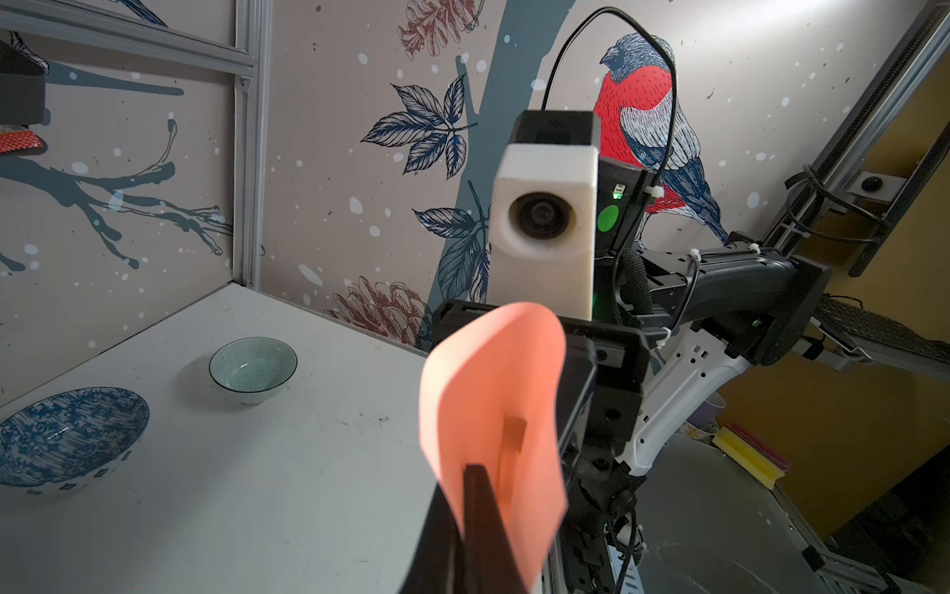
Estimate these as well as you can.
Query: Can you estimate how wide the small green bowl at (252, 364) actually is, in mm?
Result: 99 mm.
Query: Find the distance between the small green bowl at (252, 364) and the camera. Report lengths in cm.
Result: 54.0 cm.
